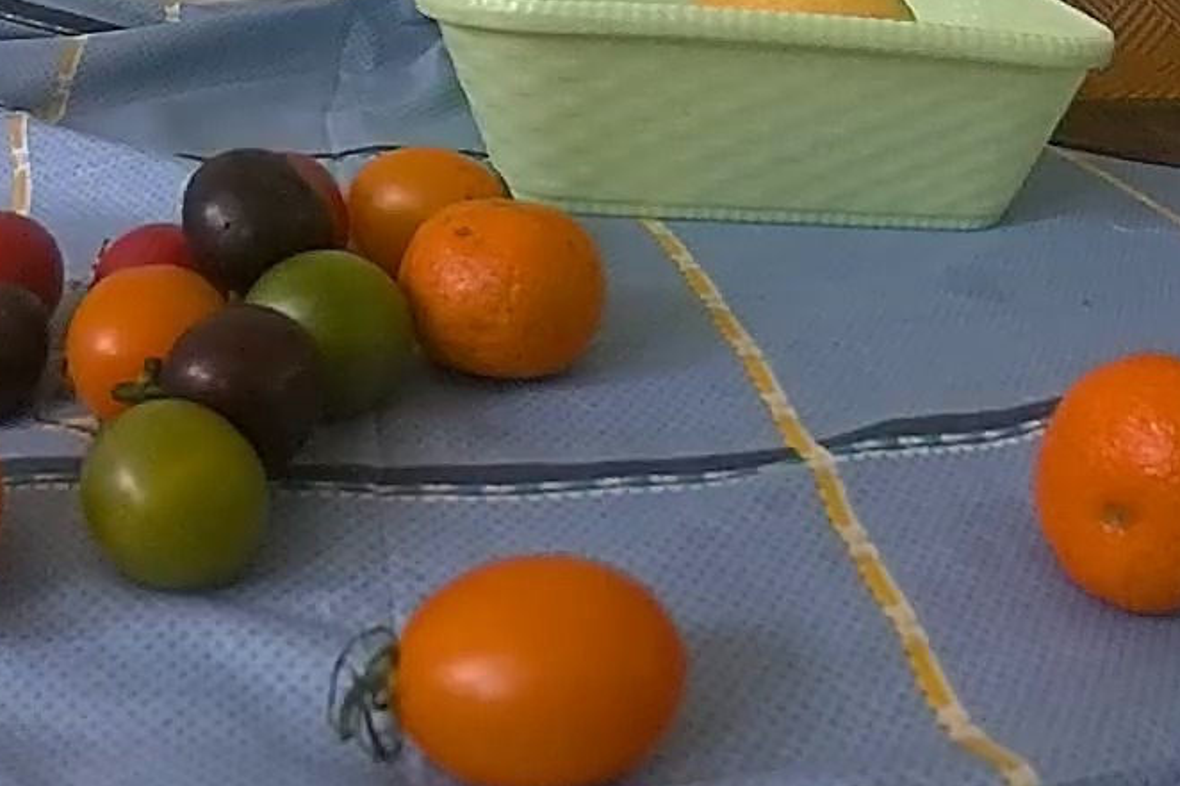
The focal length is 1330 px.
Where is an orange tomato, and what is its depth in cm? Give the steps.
Pixel: (535, 674)
Edge pixels: (393, 674), (685, 674)
Apparent size = 685 − 393 = 292 px
Real size ≈ 3.5 cm
Distance = focal length × real size ÷ apparent size = 1330 × 3.5 ÷ 292 = 15.9 cm
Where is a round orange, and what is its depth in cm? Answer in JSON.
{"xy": [1150, 464], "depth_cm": 16.9}
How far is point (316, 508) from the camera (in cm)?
20.9
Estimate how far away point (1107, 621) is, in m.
0.181
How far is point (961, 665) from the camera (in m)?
0.176
